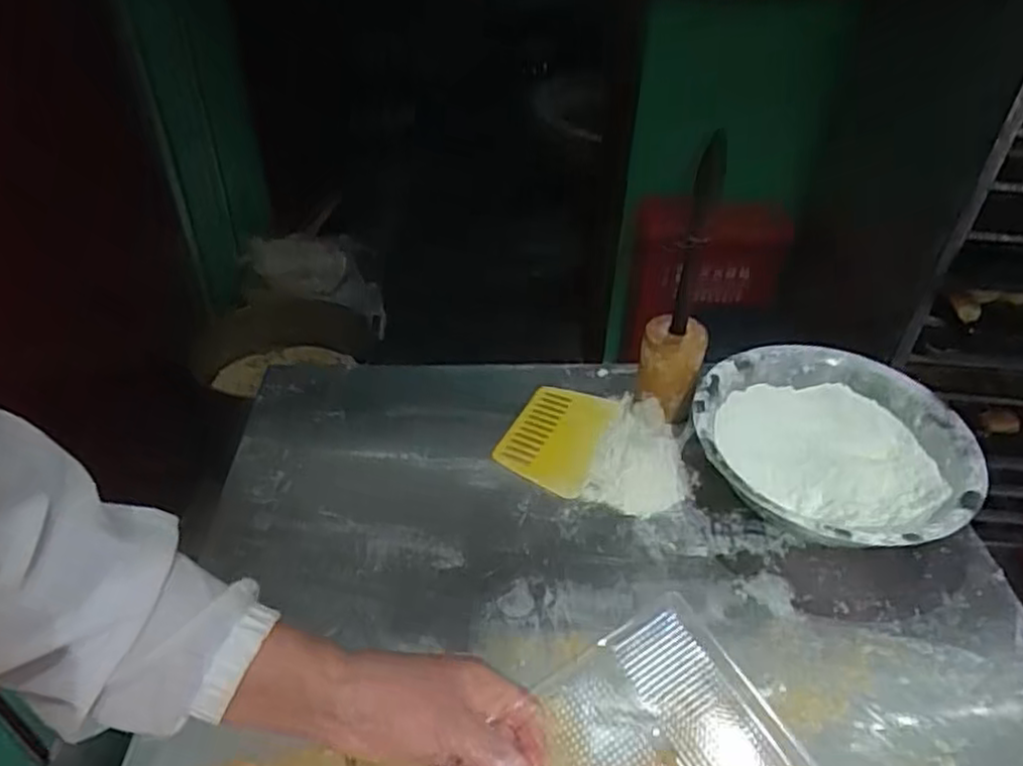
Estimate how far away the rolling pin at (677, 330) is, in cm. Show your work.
Opposite edges: (725, 136), (659, 403)
Physical span ≈ 30.7 cm
Span in the image = √((725 - 659)² + (403 - 136)²) = 275 px
Focal length ≈ 720 px
Depth = focal length · physical span / span in the image = 720 · 30.7 / 275 = 80.4 cm
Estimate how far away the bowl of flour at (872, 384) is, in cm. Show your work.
Opposite edges: (698, 384), (980, 510)
Physical span ≈ 33.8 cm
Span in the image = √((980 - 698)² + (510 - 384)²) = 309 px
Depth = focal length · physical span / span in the image = 720 · 33.8 / 309 = 78.8 cm
